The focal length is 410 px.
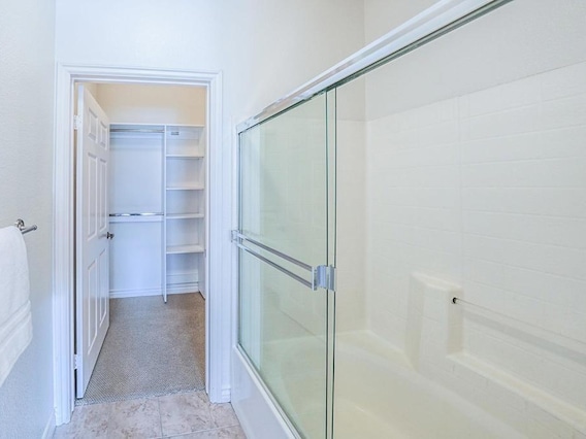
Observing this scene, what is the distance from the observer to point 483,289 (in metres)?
1.80

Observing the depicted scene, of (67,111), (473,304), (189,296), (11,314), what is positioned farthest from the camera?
(189,296)

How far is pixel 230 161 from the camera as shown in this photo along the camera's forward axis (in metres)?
2.44

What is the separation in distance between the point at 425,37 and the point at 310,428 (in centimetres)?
139

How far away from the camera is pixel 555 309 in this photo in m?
1.50

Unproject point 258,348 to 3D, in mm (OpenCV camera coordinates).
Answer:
(-181, 684, 2155)

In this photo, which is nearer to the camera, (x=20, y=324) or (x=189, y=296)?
(x=20, y=324)

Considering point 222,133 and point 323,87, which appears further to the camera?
point 222,133

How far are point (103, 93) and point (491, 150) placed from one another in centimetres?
396

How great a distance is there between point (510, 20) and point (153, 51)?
1.80 metres

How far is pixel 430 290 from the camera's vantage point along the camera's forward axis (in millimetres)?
2086

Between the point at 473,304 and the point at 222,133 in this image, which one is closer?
the point at 473,304

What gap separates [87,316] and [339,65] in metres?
2.18

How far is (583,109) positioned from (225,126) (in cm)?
176

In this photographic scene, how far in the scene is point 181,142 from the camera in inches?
186

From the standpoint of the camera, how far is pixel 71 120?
2257mm

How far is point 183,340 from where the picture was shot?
339cm

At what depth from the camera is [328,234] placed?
1604 millimetres

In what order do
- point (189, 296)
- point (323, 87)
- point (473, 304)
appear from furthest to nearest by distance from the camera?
point (189, 296)
point (473, 304)
point (323, 87)

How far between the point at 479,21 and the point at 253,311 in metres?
1.83

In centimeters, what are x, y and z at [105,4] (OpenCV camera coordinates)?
(-101, -116, 223)

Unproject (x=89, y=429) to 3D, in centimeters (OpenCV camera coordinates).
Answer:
(-107, 111, 217)

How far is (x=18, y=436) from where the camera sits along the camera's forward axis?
157 cm
